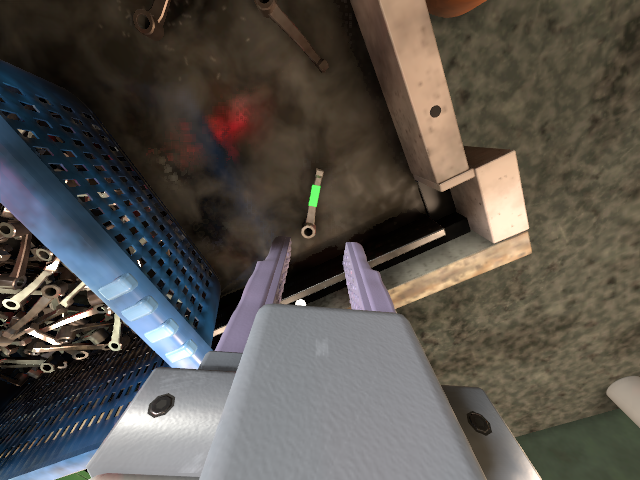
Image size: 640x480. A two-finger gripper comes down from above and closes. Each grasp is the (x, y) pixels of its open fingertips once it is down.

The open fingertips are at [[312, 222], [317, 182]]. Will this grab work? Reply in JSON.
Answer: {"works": false, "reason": "too_narrow"}

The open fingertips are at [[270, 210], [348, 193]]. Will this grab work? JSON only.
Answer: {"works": false, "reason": "slips"}

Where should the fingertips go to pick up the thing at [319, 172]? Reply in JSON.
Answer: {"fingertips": [[309, 240], [319, 160]]}

